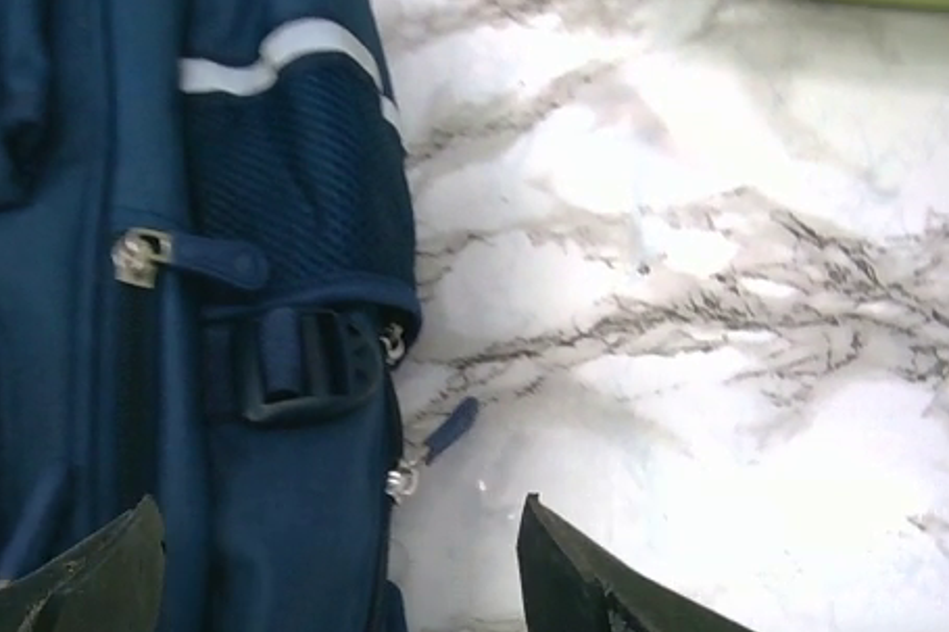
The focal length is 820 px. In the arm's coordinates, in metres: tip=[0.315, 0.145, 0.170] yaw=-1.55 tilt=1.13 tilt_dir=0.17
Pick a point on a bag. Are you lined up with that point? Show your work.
Bag: at (59, 220)
Spot straight below the gripper: (483, 568)
Gap right in the image ≈ -0.074 m
Gap up in the image ≈ 0.077 m
Image right, in the arm's axes = (cos(yaw), sin(yaw)) = (cos(-1.55), sin(-1.55)) = (0.021, -1.000)
Image up, in the arm's axes = (-sin(yaw), cos(yaw)) = (1.000, 0.021)
Move = gap right * image right + gap up * image up = -0.074 * (0.021, -1.000) + 0.077 * (1.000, 0.021) = (0.075, 0.076) m
Goal = tip + move = (0.315, 0.145) + (0.075, 0.076) = (0.390, 0.221) m
Length of the move = sqrt(0.075^2 + 0.076^2) = 0.107 m
Lined up (within 0.02 m)? 0.107 >= 0.02, so no
